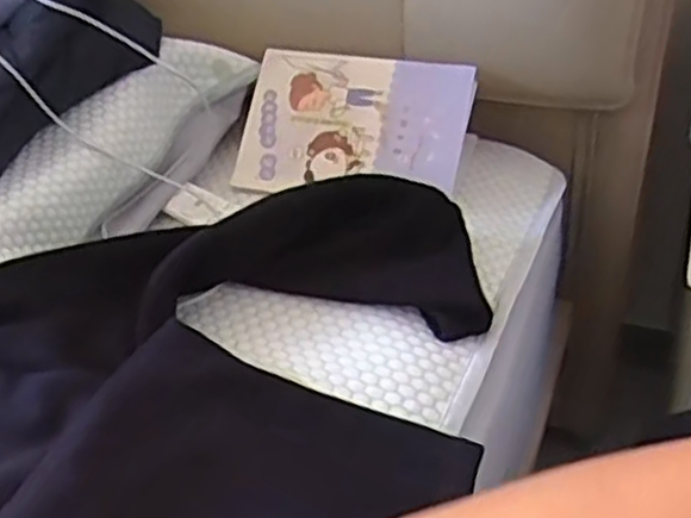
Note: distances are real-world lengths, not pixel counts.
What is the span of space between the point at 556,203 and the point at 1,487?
0.49 metres

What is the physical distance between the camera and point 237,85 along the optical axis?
811 millimetres

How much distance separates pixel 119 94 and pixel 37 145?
3.34 inches

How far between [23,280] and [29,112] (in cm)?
13.8

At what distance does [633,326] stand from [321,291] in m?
0.69

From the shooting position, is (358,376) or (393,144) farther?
(393,144)

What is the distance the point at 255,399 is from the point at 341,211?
6.54 inches

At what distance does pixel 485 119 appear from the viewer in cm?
81.7

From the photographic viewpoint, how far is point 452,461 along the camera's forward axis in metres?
0.52

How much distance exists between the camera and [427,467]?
0.52m

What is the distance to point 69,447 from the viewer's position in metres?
0.50

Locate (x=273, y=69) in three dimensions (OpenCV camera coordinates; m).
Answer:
(-0.068, -0.179, 0.806)

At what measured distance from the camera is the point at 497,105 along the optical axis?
31.57 inches

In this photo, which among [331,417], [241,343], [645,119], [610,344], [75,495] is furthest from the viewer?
[610,344]

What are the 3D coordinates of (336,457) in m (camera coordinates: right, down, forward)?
(-0.006, 0.120, 0.524)

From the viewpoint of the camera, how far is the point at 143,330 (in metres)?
0.59

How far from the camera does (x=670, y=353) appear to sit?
48.34 inches

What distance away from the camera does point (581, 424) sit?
1345 mm

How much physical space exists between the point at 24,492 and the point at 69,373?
11.2cm

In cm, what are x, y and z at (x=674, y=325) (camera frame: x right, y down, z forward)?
(44.8, 9.0, 118.9)

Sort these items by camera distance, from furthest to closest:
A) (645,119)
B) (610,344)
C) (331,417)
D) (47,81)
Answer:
1. (610,344)
2. (645,119)
3. (47,81)
4. (331,417)

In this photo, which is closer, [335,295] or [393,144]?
[335,295]

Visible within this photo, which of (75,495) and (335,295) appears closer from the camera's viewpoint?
(75,495)
